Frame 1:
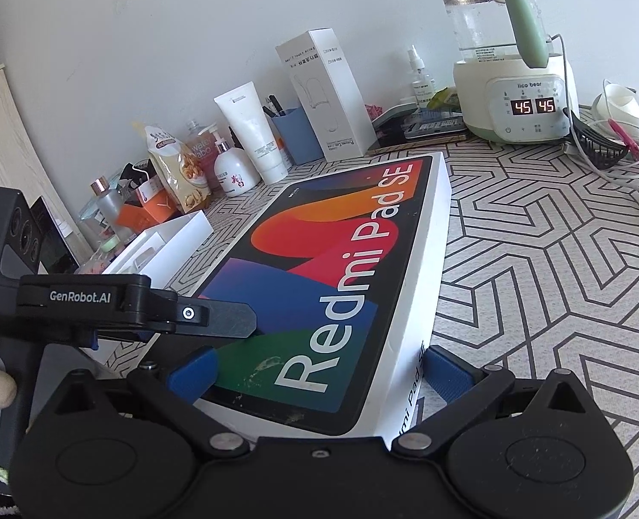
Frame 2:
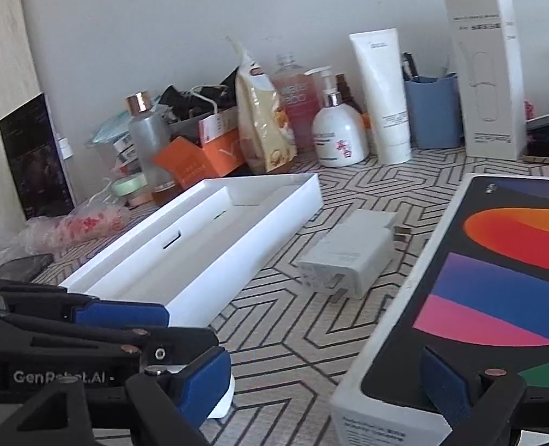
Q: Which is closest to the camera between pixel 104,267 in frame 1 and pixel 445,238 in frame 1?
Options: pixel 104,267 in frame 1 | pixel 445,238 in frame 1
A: pixel 445,238 in frame 1
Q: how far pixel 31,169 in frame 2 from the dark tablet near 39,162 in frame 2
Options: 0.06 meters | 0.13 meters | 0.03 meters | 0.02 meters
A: 0.03 meters
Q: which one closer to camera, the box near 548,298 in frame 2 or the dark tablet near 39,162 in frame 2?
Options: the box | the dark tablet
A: the box
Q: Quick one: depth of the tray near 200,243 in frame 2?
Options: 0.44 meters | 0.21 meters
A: 0.44 meters
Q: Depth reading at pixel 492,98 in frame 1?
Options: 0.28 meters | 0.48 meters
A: 0.28 meters
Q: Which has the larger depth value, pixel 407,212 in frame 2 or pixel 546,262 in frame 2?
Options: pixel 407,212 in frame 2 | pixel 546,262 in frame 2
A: pixel 407,212 in frame 2
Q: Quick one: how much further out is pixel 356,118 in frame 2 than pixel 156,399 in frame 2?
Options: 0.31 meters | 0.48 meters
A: 0.48 meters
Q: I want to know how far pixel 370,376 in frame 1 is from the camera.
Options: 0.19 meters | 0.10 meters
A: 0.10 meters
